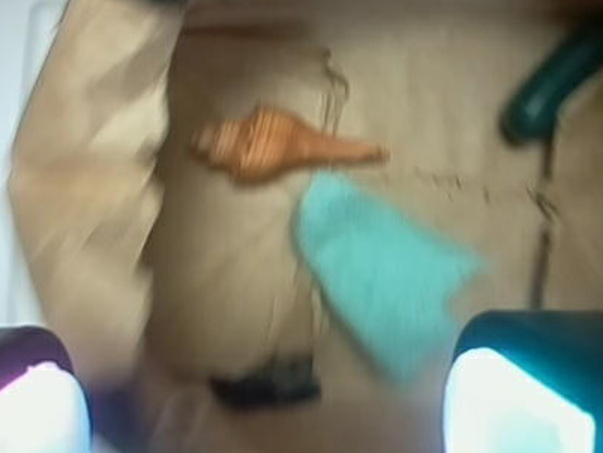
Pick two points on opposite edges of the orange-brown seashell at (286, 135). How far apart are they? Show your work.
Physical span ~ 2.6 cm
Opposite edges: (282, 109), (293, 169)
Span in pixels = sqrt((293 - 282)**2 + (169 - 109)**2) = 61 px
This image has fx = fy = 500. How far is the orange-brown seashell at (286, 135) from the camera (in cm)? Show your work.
Distance = focal length * physical span / span in pixels = 500 * 2.6 / 61 = 21.3 cm
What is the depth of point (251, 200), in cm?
23.0
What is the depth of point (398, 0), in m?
0.227
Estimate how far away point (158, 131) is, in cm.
13.5
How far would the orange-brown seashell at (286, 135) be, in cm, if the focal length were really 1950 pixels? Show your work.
Distance = focal length * physical span / span in pixels = 1950 * 2.6 / 61 = 83.1 cm
